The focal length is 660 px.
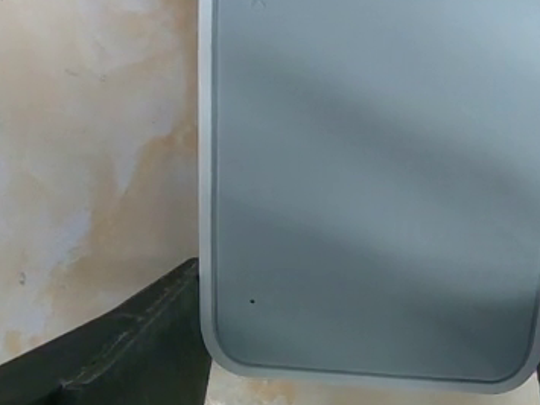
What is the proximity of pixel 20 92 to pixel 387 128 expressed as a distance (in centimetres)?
8.4

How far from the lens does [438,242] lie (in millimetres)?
122

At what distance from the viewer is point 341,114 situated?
0.120 metres

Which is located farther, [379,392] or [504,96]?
[379,392]

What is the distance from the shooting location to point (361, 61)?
117mm

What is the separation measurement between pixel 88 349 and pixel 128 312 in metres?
0.016

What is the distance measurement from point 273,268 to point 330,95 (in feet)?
0.116

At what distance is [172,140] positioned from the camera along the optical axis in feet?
0.501

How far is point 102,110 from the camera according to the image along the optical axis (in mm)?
153

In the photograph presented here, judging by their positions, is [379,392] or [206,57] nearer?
[206,57]

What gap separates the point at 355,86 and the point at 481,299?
0.048m

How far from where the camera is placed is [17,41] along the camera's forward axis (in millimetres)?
151

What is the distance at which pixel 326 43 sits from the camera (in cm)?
11.7

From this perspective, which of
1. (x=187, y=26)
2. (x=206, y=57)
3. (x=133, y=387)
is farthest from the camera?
(x=187, y=26)

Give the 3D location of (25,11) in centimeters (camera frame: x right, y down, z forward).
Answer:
(-5.2, -4.1, 15.0)

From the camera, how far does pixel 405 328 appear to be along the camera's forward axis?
0.128 metres

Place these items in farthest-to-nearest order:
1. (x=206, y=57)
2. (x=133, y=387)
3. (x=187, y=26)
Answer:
(x=187, y=26), (x=206, y=57), (x=133, y=387)

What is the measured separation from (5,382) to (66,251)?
0.074 metres

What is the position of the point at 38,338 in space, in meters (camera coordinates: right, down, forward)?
(-0.053, 0.032, 0.163)

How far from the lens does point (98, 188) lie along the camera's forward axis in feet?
0.511

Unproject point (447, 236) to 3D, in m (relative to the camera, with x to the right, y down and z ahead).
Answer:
(0.034, 0.006, 0.122)

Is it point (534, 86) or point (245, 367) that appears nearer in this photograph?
point (534, 86)

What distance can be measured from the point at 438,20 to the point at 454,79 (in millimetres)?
11
